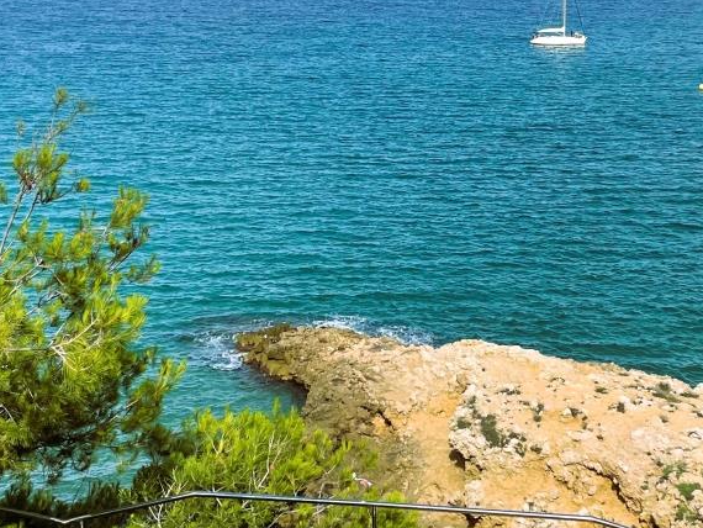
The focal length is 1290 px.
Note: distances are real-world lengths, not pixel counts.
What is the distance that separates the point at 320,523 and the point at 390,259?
68.9 feet

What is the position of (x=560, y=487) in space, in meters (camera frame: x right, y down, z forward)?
(2.99, 3.17, 18.61)

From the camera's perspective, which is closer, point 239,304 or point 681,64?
point 239,304

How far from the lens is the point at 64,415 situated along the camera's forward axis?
1106cm

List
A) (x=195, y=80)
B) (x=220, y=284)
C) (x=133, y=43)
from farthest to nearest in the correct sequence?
1. (x=133, y=43)
2. (x=195, y=80)
3. (x=220, y=284)

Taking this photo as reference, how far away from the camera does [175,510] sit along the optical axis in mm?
10531

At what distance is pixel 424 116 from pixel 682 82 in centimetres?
1564

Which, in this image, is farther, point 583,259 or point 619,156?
point 619,156

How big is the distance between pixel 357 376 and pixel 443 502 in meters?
4.87

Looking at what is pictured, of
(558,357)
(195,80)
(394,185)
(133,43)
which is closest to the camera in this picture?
(558,357)

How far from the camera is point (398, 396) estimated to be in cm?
2204

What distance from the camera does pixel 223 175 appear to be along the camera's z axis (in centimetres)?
4066

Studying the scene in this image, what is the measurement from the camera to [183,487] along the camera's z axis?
10.8 m

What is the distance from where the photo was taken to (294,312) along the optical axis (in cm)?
2842

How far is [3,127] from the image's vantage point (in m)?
45.8

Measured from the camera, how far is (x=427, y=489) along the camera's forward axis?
19.5m

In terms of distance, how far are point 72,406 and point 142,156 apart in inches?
1272

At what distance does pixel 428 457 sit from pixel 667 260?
40.6ft

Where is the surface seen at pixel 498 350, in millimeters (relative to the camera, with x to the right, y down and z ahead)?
(2633, 1534, 23094)

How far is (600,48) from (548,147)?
110 feet

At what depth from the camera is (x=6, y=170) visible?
37.1 meters

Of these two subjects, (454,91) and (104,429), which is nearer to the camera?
(104,429)

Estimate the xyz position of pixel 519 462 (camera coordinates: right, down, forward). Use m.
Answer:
(2.49, 2.89, 19.20)
